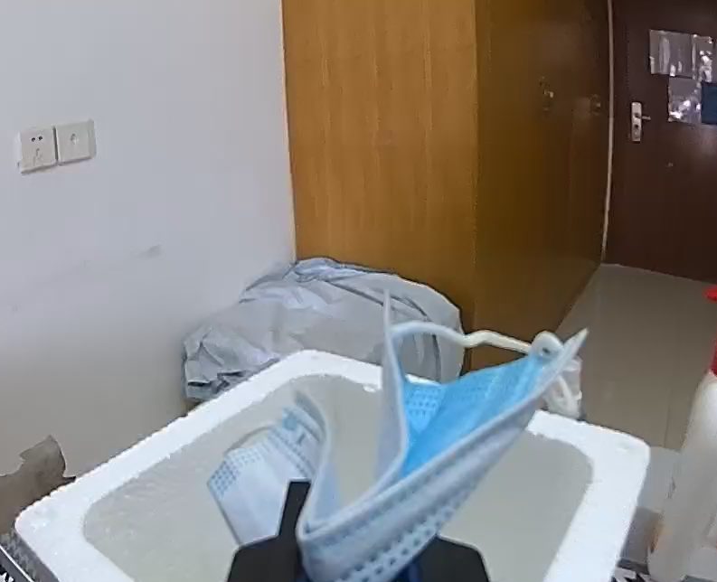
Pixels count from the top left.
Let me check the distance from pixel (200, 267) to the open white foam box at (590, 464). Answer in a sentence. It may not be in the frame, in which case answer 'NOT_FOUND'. I get 1.31 m.
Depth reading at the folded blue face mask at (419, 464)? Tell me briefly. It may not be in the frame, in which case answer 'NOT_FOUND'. Somewhere near 0.09 m.
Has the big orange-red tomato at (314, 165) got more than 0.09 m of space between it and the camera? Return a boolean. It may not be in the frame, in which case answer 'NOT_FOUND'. NOT_FOUND
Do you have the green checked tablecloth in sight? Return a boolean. False
